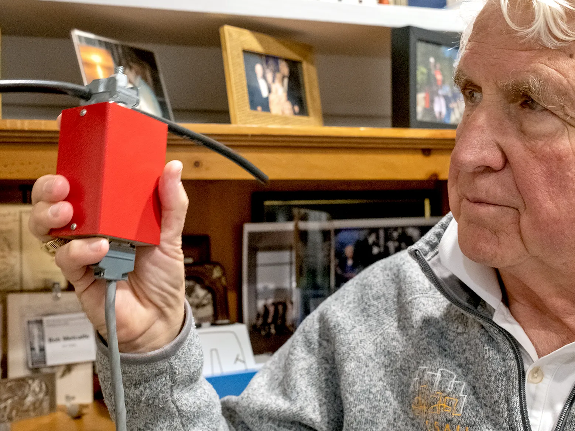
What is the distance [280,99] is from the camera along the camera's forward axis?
123 centimetres

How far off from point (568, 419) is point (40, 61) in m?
1.18

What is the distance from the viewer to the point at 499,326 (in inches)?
29.7

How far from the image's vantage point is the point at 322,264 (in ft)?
4.69

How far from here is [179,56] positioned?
4.39 feet

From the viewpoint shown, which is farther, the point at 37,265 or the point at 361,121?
the point at 361,121

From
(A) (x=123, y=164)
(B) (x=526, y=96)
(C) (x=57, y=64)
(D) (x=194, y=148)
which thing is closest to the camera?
(A) (x=123, y=164)

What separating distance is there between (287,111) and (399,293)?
50 centimetres

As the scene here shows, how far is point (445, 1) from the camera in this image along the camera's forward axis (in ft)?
4.52

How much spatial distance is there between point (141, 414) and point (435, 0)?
112 cm

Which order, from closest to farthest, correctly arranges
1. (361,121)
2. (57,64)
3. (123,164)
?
(123,164) → (57,64) → (361,121)

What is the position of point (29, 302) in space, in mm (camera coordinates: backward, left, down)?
(-1143, 511, 172)

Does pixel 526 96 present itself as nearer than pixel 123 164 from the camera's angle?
No

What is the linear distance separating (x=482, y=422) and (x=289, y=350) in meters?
0.32

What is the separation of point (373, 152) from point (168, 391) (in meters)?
0.66

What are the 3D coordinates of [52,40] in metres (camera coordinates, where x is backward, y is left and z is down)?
(-1.26, 0.51, -0.38)

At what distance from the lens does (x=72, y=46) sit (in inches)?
50.0

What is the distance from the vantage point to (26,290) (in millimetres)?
1178

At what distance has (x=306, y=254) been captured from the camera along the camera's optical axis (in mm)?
1425

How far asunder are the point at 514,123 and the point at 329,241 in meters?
0.78

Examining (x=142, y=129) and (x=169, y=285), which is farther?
(x=169, y=285)

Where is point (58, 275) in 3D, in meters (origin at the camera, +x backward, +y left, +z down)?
(-1.19, 0.47, 0.12)

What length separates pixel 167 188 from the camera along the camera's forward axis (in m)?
0.60
